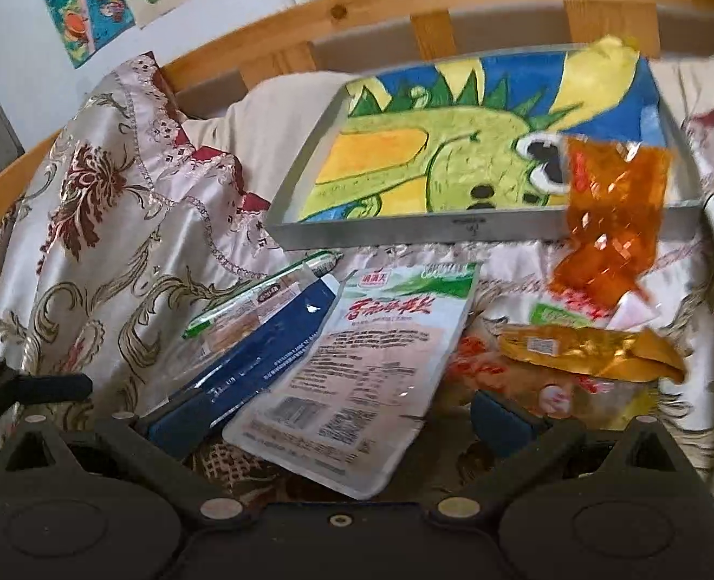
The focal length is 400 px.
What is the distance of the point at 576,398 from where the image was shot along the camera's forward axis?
0.15m

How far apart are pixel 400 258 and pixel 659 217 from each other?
187mm

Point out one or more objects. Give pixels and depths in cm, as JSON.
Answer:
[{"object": "white printed pouch", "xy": [364, 371], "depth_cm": 19.4}, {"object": "orange packet", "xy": [613, 214], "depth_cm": 19.5}, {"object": "metal tray", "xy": [472, 233], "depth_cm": 27.5}, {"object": "gold packet", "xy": [591, 349], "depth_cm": 15.9}]

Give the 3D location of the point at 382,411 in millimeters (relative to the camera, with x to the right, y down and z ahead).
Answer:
(11, 51, 166)

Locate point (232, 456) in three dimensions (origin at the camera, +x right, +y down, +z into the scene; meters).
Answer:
(-0.071, 0.096, 0.211)

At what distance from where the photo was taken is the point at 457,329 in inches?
7.34

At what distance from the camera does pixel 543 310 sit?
0.722 feet

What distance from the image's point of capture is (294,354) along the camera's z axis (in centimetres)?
24.6

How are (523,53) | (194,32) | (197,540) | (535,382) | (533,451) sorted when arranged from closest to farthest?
(197,540)
(533,451)
(535,382)
(523,53)
(194,32)

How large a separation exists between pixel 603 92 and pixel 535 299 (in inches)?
10.18

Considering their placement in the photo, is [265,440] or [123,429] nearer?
[123,429]

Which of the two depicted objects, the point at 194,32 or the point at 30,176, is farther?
the point at 194,32

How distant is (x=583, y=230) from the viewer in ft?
0.69

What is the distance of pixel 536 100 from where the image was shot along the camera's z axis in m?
0.35

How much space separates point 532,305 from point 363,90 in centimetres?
36.0

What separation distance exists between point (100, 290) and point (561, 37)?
0.58 meters

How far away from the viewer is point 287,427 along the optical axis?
177mm

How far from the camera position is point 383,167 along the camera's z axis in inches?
15.11
